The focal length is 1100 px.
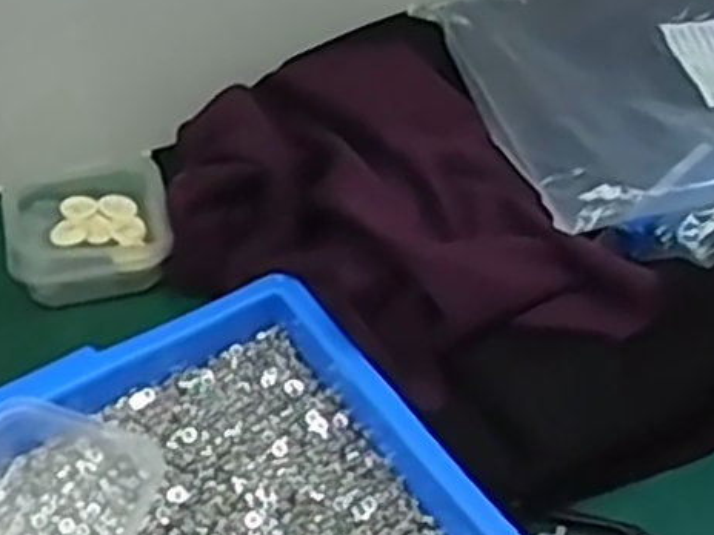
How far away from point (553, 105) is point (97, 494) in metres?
0.299

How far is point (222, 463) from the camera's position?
493mm

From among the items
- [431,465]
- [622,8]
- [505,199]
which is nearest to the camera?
[431,465]

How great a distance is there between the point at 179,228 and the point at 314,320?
94 millimetres

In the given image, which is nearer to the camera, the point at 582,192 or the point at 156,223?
the point at 582,192

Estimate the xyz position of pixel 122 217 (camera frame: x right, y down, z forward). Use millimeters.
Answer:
(-128, -27, 599)

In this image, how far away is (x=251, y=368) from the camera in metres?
0.527

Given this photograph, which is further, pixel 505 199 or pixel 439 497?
pixel 505 199

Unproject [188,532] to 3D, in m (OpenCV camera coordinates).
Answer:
(-0.072, 0.114, 0.475)

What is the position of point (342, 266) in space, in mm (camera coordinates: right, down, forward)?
(-7, 0, 514)

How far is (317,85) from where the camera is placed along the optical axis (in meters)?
0.596

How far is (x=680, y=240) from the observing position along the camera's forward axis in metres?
0.536

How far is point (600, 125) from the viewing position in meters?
0.573

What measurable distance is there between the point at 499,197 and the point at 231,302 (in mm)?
138

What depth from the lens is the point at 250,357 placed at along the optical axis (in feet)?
1.744

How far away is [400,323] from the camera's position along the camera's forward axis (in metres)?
0.502

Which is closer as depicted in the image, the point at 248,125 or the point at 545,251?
the point at 545,251

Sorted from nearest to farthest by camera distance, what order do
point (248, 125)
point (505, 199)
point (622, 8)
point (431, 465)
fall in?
1. point (431, 465)
2. point (505, 199)
3. point (248, 125)
4. point (622, 8)

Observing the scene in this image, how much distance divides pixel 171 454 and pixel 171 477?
0.011 m

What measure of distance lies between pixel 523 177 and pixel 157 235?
19.4 cm

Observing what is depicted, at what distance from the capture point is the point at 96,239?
588mm

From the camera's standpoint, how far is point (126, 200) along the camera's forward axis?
0.616 meters

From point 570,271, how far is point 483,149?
0.292 feet
